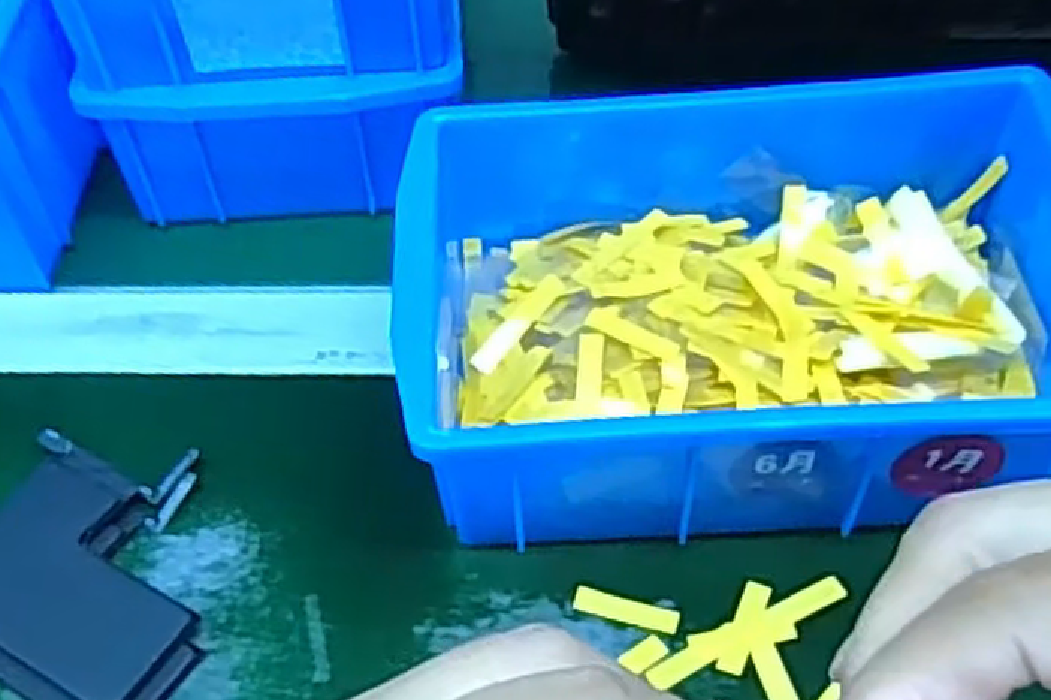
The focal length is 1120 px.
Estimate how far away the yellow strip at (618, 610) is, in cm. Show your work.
Opposite edges: (572, 598), (679, 625)
Actual span ~ 3.1 cm
Span in pixels = sqrt((679 - 572)**2 + (625 - 598)**2) = 110 px
Depth = focal length * actual span / span in pixels = 1120 * 3.1 / 110 = 31.6 cm
